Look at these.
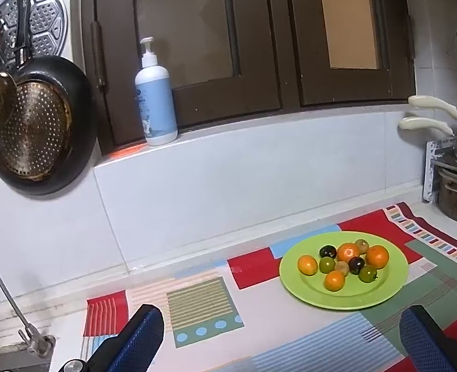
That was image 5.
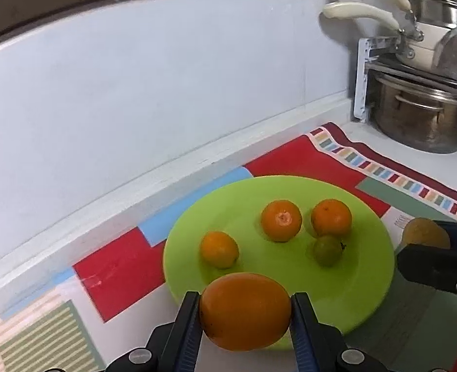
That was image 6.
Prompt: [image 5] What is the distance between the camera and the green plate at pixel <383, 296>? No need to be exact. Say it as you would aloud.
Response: thirty-three centimetres

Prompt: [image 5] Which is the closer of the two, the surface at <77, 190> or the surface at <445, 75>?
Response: the surface at <77, 190>

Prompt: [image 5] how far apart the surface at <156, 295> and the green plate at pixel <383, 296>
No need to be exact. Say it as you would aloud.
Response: thirty-seven centimetres

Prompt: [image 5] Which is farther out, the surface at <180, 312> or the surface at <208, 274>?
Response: the surface at <208, 274>

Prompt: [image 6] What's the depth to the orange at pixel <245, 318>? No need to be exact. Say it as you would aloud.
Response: nine centimetres

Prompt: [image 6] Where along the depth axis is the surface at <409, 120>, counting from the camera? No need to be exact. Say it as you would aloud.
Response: forty-one centimetres

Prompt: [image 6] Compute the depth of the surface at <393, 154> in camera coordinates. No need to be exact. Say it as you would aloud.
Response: forty-two centimetres

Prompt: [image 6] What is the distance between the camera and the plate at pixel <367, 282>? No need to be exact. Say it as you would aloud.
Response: twenty-two centimetres

